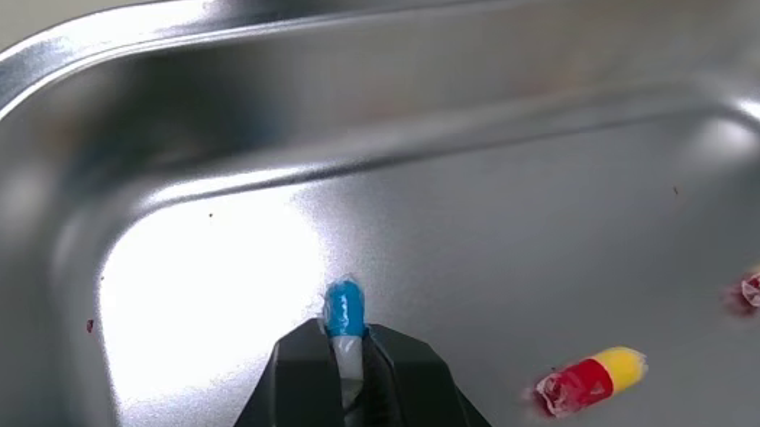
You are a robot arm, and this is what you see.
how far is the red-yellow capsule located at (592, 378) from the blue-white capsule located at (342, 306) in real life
About 50 mm.
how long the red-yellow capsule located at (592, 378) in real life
About 23 mm.
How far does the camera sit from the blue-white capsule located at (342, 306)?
About 103 mm.
